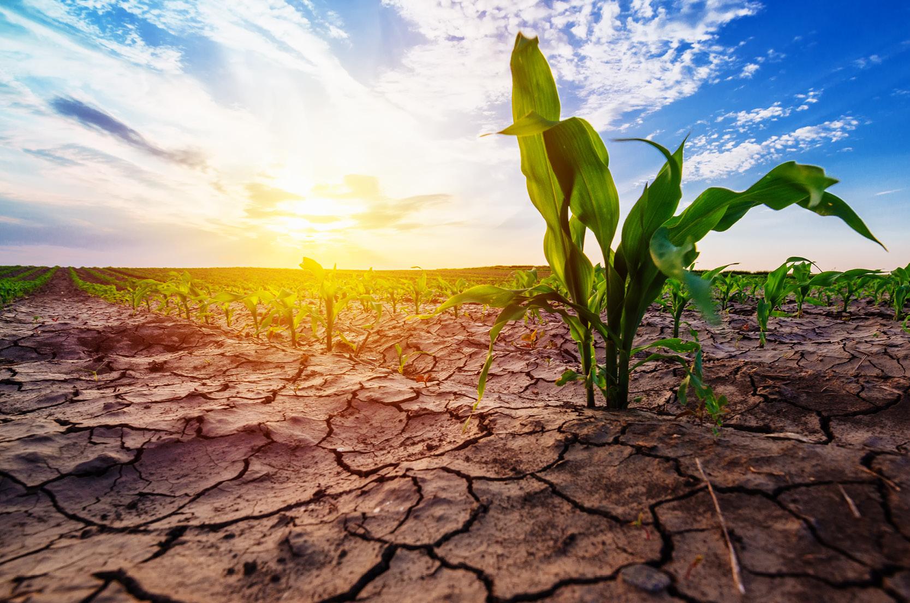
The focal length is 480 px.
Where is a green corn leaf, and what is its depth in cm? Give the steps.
Position in the image: (765, 194)
Opposite edges: (665, 223), (845, 203)
Size in pixels = √((845 − 665)² + (223 − 203)²) = 181 px
Real size ≈ 14.7 cm
Distance from the camera = focal length × real size / size in pixels = 480 × 14.7 / 181 = 39.0 cm
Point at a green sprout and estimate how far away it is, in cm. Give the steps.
Position in the image: (642, 241)
Opposite edges: (536, 208), (874, 238)
Size in pixels = √((874 − 536)² + (238 − 208)²) = 339 px
Real size ≈ 30.7 cm
Distance from the camera = focal length × real size / size in pixels = 480 × 30.7 / 339 = 43.5 cm
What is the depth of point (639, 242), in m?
0.441
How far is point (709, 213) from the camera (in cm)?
40.3
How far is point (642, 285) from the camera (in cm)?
44.1
